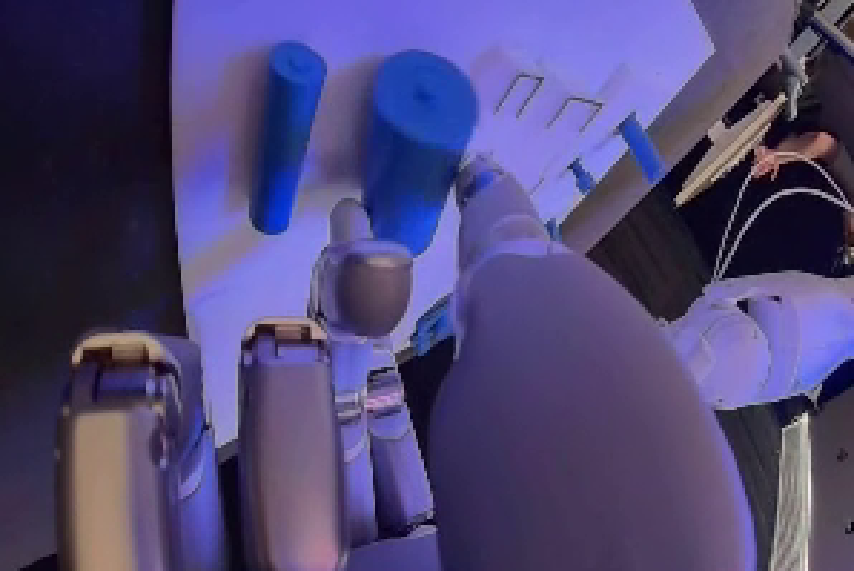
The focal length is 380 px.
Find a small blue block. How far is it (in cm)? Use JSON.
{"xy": [296, 73], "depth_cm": 8.6}
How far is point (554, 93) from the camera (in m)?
0.153
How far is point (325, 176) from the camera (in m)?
0.137
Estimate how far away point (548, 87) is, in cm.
14.9
